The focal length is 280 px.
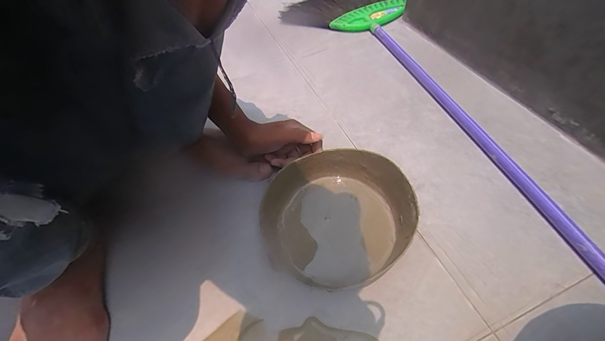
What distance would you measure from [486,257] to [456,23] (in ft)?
1.567

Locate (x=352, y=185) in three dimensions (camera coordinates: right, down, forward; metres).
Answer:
(0.075, 0.023, 0.420)

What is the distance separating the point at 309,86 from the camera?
0.573 m

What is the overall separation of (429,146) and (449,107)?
95mm

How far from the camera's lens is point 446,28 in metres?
0.592

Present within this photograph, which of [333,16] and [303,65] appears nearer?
[303,65]

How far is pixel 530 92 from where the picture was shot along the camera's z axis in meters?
0.477

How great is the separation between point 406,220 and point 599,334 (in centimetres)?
22.5

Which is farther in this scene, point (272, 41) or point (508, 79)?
point (272, 41)

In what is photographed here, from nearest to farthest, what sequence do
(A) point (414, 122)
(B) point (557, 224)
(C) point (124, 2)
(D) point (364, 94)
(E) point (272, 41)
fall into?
(C) point (124, 2)
(B) point (557, 224)
(A) point (414, 122)
(D) point (364, 94)
(E) point (272, 41)

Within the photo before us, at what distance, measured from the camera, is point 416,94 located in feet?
1.766

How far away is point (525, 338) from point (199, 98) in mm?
453

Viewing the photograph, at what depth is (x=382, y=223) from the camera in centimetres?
37.8

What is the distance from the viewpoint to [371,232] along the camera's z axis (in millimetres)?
375

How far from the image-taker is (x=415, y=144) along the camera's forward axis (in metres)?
0.462

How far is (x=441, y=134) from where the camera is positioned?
47.3cm

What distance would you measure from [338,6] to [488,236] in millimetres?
623

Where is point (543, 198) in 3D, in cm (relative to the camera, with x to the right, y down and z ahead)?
(32.0, 3.7, 36.8)

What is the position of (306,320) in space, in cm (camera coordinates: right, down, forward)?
(0.5, 17.7, 32.9)

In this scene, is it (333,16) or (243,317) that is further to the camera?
(333,16)

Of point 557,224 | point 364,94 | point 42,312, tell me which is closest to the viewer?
point 42,312

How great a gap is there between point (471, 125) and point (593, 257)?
0.226 metres

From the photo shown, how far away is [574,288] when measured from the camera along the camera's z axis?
32.5 cm
